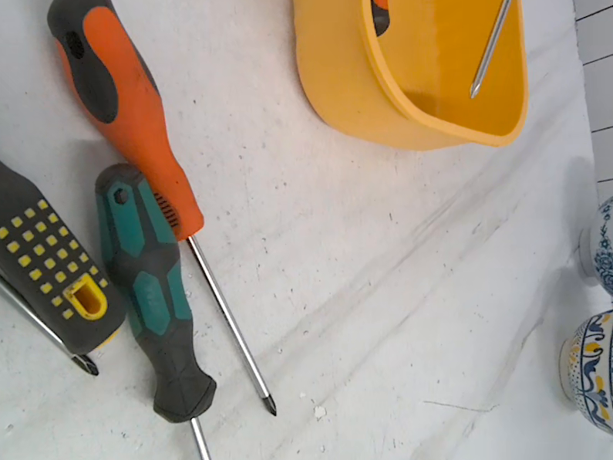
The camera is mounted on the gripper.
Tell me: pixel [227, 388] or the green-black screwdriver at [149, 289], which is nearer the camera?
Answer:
The green-black screwdriver at [149, 289] is closer.
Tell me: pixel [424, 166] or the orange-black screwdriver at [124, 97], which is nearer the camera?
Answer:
The orange-black screwdriver at [124, 97] is closer.
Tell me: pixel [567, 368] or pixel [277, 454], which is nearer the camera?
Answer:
Pixel [277, 454] is closer.
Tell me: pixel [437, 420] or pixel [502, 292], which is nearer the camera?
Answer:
Pixel [437, 420] is closer.
